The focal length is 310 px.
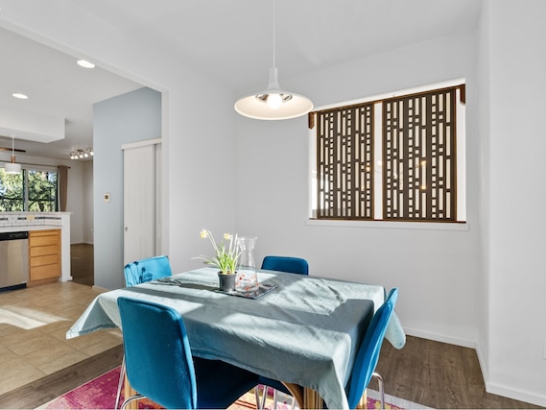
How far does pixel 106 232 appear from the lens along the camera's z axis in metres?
4.40

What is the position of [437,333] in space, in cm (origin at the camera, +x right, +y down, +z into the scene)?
(155, 122, 298)

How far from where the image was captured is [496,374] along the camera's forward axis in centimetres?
219

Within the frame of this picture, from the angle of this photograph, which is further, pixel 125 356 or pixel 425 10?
pixel 425 10

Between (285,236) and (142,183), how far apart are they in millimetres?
1983

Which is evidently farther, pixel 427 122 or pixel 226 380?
pixel 427 122

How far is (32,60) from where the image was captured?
10.8 feet

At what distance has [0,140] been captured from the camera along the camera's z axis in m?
7.11

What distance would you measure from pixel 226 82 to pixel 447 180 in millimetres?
2795

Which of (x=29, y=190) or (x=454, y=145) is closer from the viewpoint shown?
(x=454, y=145)

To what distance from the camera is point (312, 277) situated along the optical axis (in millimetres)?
2213

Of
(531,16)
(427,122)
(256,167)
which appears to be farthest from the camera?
(256,167)

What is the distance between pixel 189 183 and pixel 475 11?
3079 mm

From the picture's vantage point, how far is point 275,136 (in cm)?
391

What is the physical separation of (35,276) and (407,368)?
17.8 ft

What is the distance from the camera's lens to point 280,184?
12.7 feet

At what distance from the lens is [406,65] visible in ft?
10.3

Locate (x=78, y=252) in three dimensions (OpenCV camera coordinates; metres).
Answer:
(-5.26, 1.27, 8.20)

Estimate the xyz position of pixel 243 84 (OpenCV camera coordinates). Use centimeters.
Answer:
(-39, -158, 406)

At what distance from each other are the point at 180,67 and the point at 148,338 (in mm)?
3023

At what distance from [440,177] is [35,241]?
5.84 metres

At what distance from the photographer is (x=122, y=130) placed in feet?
13.9

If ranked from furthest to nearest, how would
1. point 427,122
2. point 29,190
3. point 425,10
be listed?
1. point 29,190
2. point 427,122
3. point 425,10
